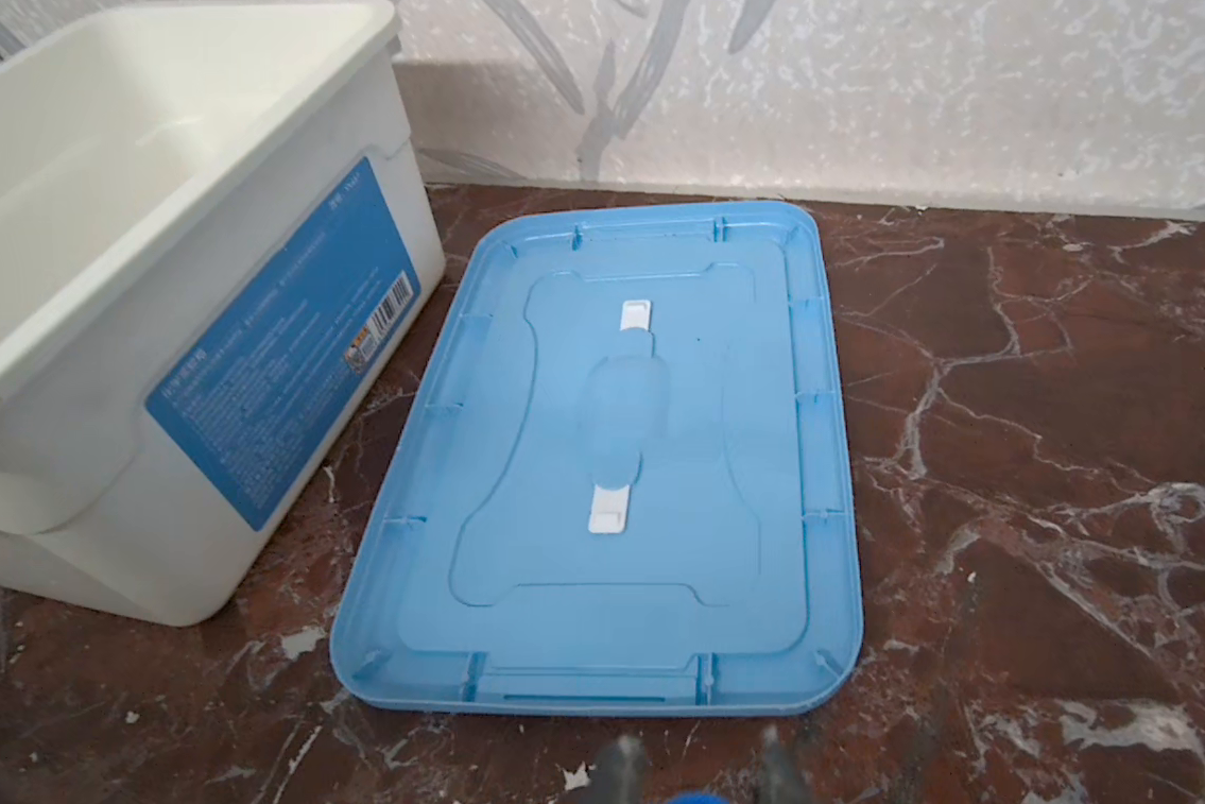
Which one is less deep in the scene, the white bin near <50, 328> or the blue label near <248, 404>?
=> white bin
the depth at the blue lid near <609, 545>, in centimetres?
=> 36.3
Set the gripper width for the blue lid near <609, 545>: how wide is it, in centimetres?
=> 25.1
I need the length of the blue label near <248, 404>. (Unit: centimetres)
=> 17.4
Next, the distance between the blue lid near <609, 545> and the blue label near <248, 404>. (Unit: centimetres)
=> 19.2
